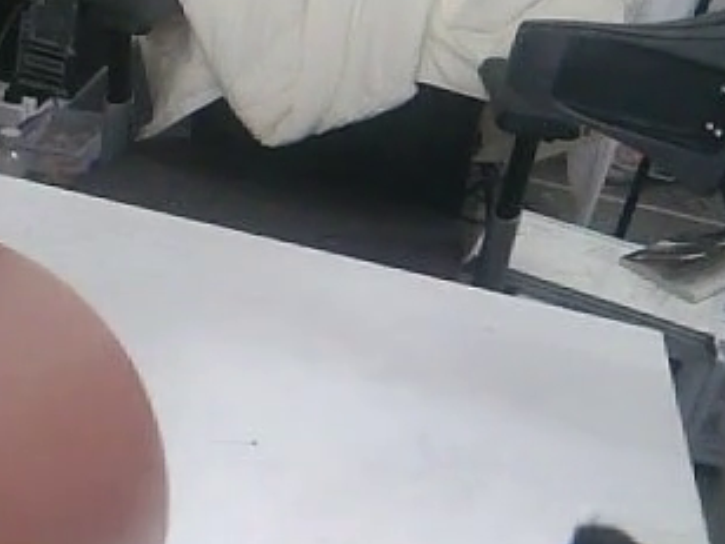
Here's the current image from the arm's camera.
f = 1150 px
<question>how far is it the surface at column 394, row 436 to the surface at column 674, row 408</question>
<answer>0.16 m</answer>
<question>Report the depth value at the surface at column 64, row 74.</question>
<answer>2.56 m</answer>
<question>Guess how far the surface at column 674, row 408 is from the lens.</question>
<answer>0.63 m</answer>
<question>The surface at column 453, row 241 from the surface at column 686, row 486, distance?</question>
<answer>1.02 m</answer>
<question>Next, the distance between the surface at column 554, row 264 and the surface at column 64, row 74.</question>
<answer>1.27 m</answer>
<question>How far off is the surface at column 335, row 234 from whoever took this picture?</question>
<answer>1.54 m</answer>
